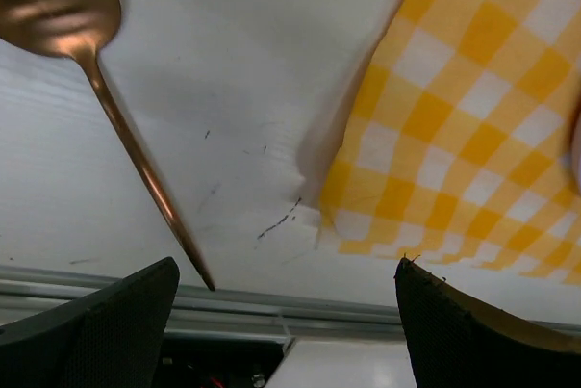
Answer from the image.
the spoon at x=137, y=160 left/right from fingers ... Left: 7.7 cm
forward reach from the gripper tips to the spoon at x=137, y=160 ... 6.2 cm
